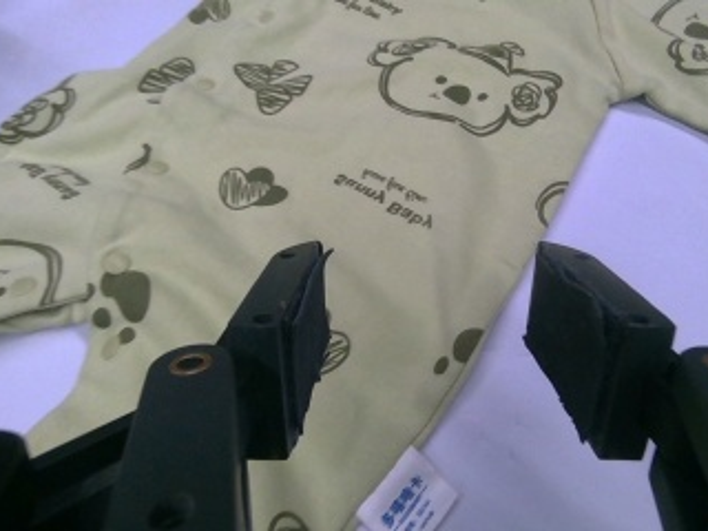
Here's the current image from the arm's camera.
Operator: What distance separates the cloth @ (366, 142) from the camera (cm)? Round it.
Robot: about 22 cm
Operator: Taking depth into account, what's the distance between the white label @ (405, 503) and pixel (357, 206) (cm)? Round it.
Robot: about 12 cm
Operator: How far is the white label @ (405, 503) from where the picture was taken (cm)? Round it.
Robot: about 15 cm
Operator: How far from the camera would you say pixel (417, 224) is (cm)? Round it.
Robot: about 20 cm
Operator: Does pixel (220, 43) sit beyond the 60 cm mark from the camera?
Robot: no
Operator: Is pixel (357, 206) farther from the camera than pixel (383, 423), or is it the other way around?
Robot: pixel (357, 206)
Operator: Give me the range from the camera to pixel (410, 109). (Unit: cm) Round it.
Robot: about 23 cm
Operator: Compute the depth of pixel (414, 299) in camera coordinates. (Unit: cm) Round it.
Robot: about 18 cm
